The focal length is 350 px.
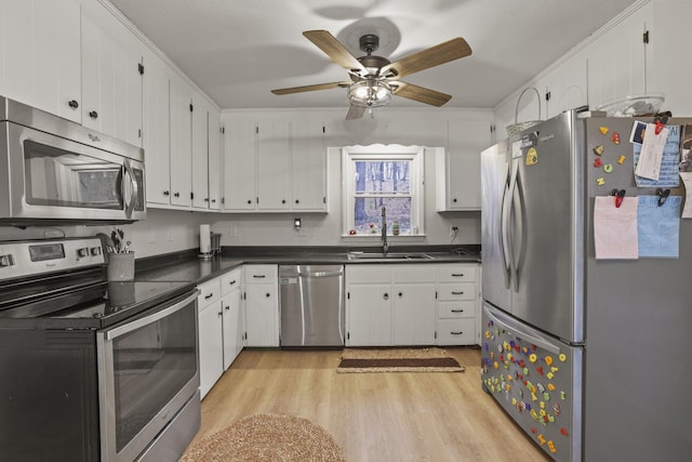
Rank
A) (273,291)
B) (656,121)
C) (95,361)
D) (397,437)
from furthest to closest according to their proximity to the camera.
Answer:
(273,291) → (397,437) → (656,121) → (95,361)

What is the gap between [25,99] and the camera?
142cm

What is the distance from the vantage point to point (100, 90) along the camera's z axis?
73.5 inches

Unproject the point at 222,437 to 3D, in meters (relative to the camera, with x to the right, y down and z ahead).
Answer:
(-0.71, 1.19, 2.00)

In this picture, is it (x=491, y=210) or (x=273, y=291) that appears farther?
(x=273, y=291)

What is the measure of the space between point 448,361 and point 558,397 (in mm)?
1392

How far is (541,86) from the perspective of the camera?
2.89 metres

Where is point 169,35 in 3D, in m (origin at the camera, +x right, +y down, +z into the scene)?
(-1.16, -1.29, 2.28)

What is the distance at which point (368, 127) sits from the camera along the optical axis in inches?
148

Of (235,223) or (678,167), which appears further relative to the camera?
(235,223)

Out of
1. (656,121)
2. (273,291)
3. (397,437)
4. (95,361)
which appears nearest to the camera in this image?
(95,361)

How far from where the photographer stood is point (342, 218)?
12.9ft

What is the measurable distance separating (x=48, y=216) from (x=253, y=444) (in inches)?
60.3

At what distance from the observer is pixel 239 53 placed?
2529 millimetres

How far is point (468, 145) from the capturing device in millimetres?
3715

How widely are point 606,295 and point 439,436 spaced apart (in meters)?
1.20

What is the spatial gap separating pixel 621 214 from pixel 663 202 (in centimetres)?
21

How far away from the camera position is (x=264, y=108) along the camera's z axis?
3.67 m

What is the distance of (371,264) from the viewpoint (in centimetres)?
334

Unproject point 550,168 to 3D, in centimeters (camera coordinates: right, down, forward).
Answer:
(102, -31, 174)

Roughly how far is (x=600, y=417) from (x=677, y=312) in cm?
60

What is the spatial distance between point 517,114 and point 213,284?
121 inches
